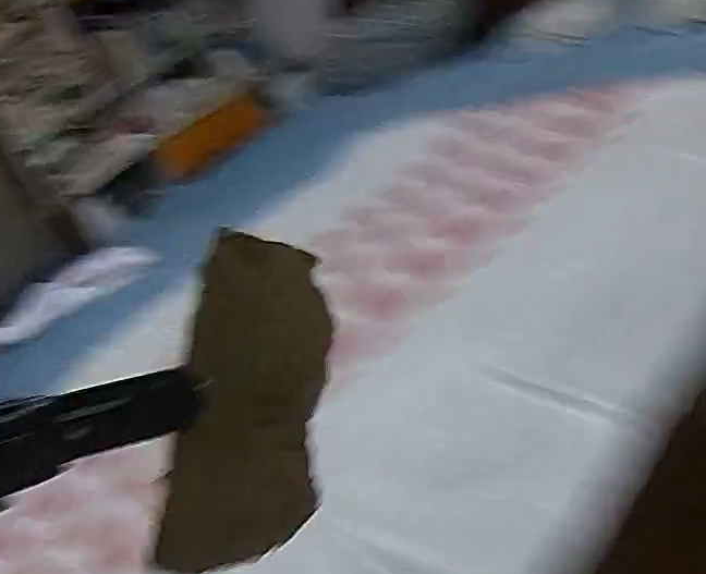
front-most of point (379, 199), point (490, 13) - Point (379, 199)
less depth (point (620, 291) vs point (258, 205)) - Point (620, 291)
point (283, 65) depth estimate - 10.2 feet
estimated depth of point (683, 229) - 1.9 feet
